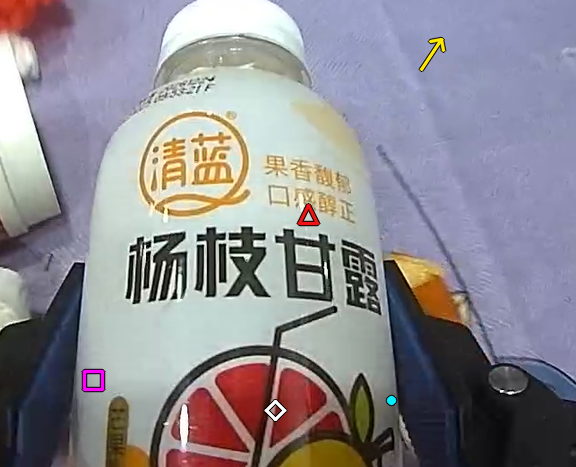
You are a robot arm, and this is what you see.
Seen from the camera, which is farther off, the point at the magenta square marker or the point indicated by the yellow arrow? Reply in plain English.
The point indicated by the yellow arrow is further.
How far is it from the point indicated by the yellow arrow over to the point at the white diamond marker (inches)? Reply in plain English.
Straight line: 8.3 inches.
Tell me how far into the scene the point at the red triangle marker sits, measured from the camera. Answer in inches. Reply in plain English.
It's about 3.7 inches away.
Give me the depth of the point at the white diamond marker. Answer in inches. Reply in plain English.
Roughly 3.1 inches from the viewpoint.
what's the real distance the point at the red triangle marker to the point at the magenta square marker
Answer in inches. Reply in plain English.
Straight line: 1.8 inches.
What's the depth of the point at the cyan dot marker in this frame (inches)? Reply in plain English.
Approximately 3.6 inches.
